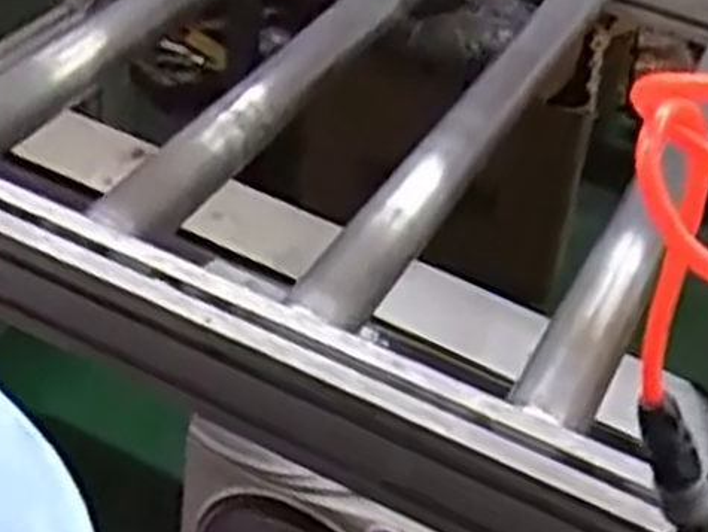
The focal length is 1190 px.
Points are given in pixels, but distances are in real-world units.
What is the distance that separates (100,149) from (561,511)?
69.2cm

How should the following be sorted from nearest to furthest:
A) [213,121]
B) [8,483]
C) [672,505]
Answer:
[8,483] → [672,505] → [213,121]

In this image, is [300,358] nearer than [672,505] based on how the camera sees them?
No

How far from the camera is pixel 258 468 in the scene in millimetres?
1139

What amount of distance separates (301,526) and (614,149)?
112.0cm

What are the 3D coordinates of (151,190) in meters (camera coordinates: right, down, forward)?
(-0.139, -0.053, 0.822)

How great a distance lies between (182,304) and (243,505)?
51.6 centimetres

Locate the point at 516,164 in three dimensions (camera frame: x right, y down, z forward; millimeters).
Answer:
(224, -140, 1620)

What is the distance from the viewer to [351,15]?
961 millimetres

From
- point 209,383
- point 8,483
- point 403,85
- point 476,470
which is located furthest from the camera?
point 403,85

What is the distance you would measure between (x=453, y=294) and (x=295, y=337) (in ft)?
1.329

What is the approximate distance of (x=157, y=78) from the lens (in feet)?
6.860

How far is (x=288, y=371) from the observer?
0.664 m

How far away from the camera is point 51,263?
702 millimetres

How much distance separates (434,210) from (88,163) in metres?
0.479

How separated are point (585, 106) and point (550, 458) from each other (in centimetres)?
102.4

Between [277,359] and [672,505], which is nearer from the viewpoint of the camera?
[672,505]

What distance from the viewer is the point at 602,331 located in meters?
0.726

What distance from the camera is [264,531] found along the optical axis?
3.796ft

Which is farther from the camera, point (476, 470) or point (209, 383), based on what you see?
point (209, 383)

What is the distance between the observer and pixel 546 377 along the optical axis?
2.285 feet

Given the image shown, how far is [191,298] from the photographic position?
0.688 meters

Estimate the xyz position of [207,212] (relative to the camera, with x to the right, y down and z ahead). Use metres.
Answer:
(-0.133, -0.050, 1.087)
